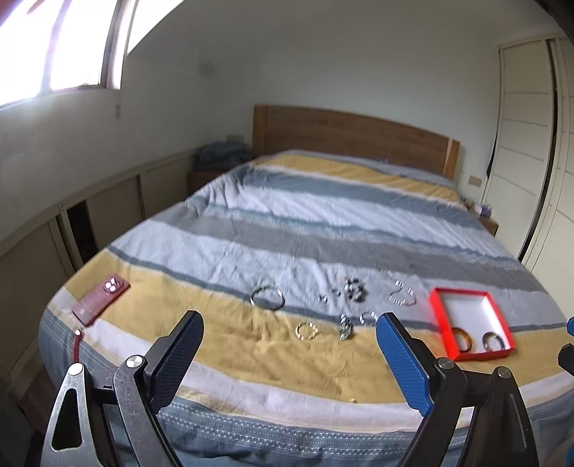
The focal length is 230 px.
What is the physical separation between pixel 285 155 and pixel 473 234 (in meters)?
1.350

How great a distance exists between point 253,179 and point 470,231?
1.275 m

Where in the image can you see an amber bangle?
(462, 338)

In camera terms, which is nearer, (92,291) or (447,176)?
(92,291)

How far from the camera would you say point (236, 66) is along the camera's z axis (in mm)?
1722

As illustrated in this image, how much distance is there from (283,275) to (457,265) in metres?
0.602

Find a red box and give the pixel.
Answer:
[451,294]

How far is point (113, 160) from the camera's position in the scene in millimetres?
1029

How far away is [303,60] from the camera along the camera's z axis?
1621 mm

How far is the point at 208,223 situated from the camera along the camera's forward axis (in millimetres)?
760

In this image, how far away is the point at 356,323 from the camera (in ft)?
1.418

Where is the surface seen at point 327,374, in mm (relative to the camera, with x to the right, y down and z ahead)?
(66, 228, 327)

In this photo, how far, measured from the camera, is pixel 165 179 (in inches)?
61.92

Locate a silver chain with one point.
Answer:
[402,294]

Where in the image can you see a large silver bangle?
(268, 296)

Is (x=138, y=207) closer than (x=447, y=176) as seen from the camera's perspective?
Yes

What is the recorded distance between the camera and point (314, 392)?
11.80 inches

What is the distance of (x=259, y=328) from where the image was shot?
1.319 ft

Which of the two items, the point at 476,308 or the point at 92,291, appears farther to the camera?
the point at 476,308

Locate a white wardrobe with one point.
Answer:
(531, 143)

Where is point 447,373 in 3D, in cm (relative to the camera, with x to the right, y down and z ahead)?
(5.8, 4.9, 5.7)

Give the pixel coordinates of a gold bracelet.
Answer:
[306, 330]

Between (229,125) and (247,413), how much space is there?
87.02 inches
